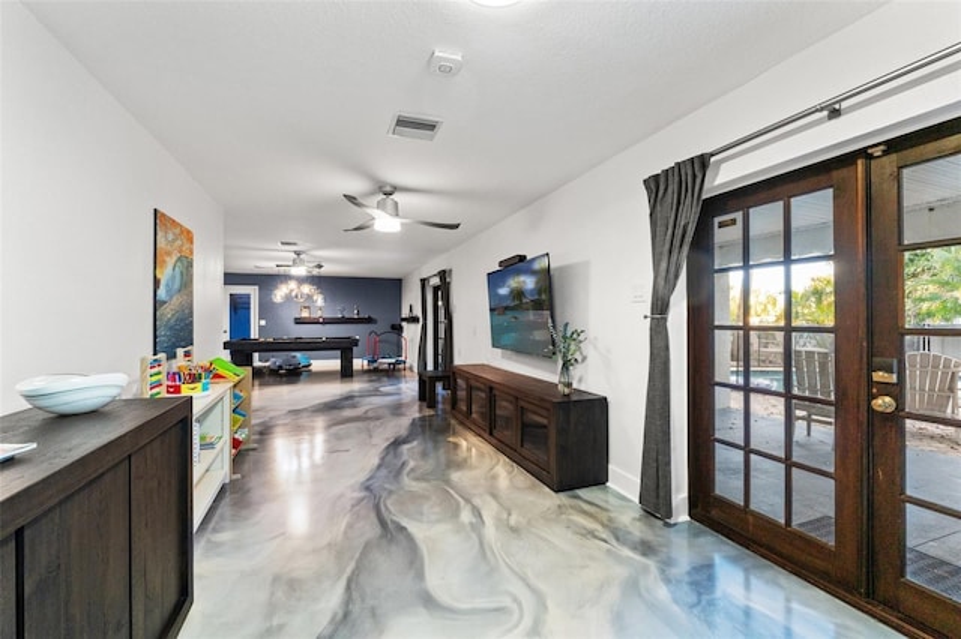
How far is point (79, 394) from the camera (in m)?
1.42
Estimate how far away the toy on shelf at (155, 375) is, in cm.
250.8
